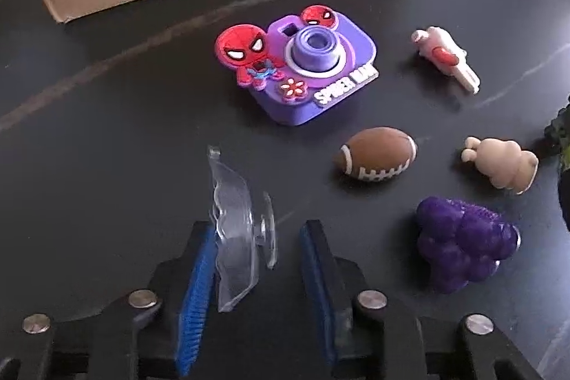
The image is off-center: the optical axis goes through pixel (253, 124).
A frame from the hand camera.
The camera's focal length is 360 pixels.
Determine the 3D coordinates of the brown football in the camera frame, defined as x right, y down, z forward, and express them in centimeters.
(4.4, 0.9, 12.5)
